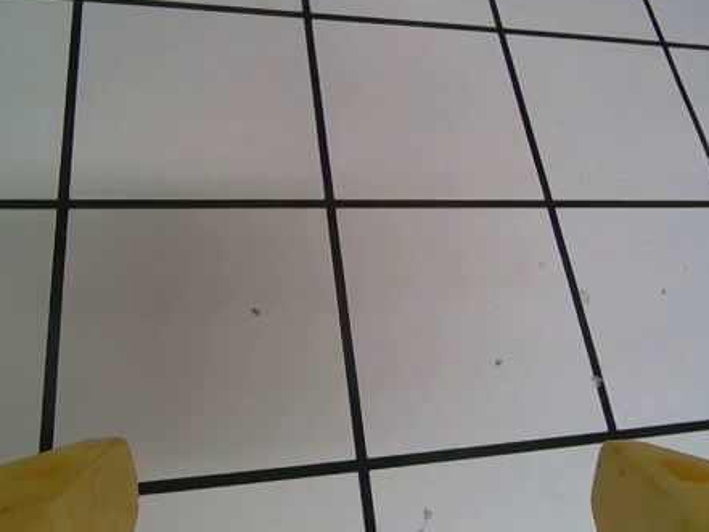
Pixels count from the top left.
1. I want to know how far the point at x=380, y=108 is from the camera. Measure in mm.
about 280 millimetres
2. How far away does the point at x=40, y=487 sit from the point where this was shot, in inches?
about 3.0 inches
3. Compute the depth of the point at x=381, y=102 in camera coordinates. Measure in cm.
about 28.1 centimetres
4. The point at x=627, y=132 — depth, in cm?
about 30.9 centimetres
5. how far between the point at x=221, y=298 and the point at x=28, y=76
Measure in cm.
about 11.9 centimetres
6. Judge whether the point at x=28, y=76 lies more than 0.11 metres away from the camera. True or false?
true
